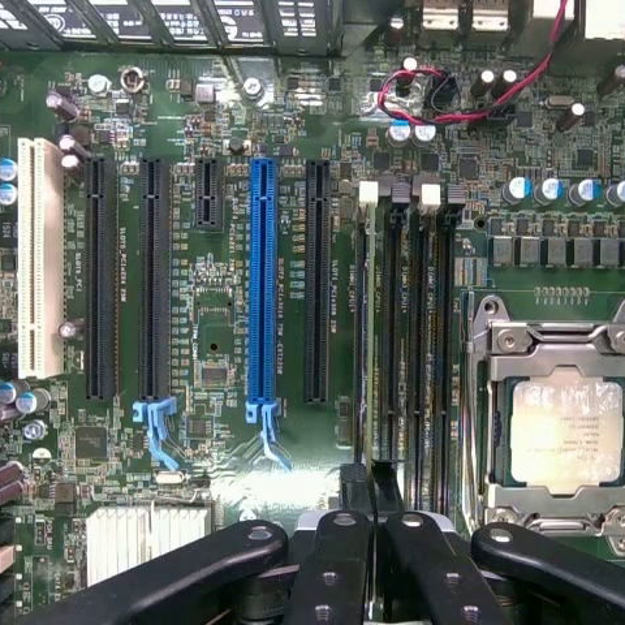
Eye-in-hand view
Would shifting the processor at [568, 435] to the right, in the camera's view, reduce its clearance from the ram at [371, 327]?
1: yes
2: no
2: no
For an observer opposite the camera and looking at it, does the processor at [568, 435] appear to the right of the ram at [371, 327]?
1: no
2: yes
1: no
